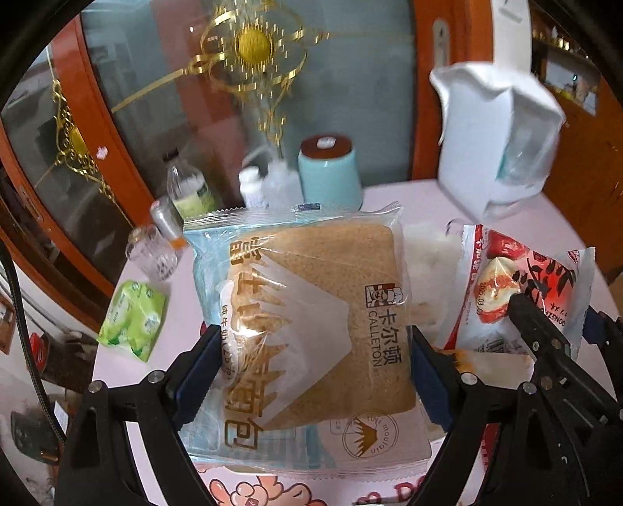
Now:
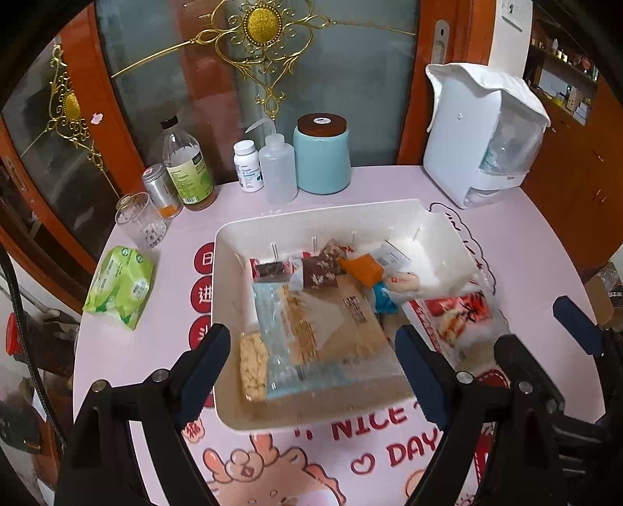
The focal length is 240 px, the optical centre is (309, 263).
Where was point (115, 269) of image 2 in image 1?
[126, 303]
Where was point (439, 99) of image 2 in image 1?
[447, 107]
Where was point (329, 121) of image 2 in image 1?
[333, 142]
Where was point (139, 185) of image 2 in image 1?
[149, 218]
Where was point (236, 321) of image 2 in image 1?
hidden
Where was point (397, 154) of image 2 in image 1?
[411, 169]
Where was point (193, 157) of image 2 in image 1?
[197, 190]
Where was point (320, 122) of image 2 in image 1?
[323, 143]
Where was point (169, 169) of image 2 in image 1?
[175, 203]
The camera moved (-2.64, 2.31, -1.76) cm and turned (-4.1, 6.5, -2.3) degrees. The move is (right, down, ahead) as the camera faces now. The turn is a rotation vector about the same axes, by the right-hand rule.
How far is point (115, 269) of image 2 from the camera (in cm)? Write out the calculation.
Match in image 1: (126, 303)
Lens distortion: too large to triangulate
Depth ≈ 30.0 cm
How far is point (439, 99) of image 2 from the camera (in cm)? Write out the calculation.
Match in image 1: (447, 107)
Lens distortion: too large to triangulate
Depth ≈ 33.5 cm
